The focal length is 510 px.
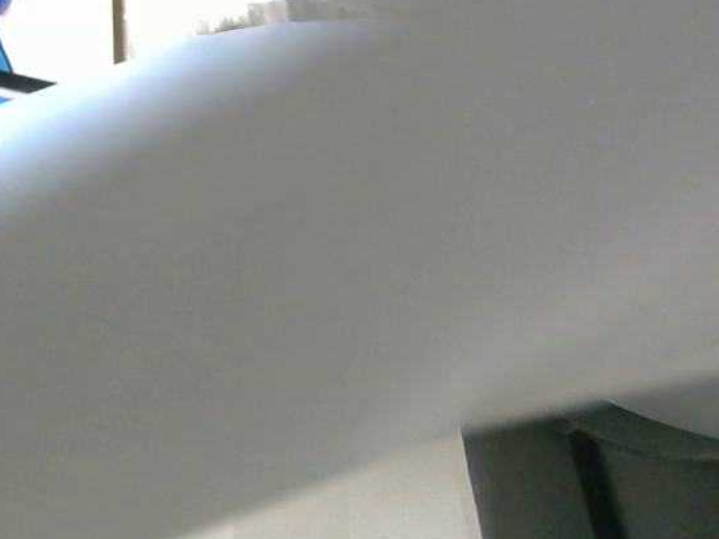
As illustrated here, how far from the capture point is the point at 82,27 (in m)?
0.351

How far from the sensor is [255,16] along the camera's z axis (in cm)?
29.1

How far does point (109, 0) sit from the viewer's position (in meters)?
0.350

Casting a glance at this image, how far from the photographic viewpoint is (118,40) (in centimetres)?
37.6
